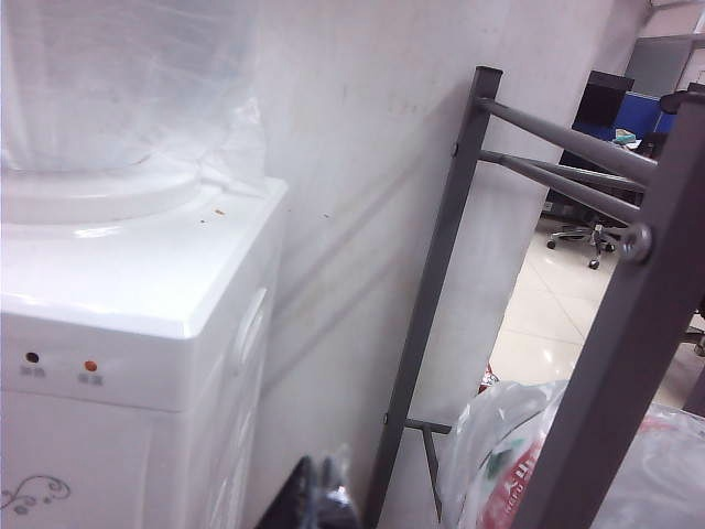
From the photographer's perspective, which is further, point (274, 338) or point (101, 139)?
point (274, 338)

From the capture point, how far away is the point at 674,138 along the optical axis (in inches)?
6.02

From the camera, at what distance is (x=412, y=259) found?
515 millimetres

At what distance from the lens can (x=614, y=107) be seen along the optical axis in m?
4.454

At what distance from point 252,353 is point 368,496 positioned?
0.308 meters

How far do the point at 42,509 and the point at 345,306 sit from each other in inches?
13.21

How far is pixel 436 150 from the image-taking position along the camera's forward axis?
0.472 meters

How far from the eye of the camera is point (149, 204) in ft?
0.984

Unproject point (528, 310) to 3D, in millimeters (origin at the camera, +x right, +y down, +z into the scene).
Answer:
(999, 279, 2960)

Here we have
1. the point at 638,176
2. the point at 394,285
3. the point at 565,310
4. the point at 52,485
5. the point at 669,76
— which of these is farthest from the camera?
the point at 669,76

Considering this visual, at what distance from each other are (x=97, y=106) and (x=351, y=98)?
250mm

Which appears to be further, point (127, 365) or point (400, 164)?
point (400, 164)

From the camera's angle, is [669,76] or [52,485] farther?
[669,76]

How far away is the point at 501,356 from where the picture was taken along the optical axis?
7.941 feet

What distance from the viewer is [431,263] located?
491 millimetres

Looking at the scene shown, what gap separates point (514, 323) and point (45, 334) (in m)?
2.755

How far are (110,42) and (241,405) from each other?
29.1 cm

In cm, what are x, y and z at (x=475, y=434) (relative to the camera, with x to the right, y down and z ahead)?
(10.8, 15.9, 46.4)

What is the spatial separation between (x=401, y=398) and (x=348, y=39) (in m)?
0.367

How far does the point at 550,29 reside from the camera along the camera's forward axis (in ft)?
1.416

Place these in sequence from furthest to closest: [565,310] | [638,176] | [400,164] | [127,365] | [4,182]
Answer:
[565,310]
[400,164]
[4,182]
[127,365]
[638,176]

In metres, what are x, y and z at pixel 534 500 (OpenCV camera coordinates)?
(0.073, 0.099, 0.210)

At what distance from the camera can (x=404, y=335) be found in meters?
0.549
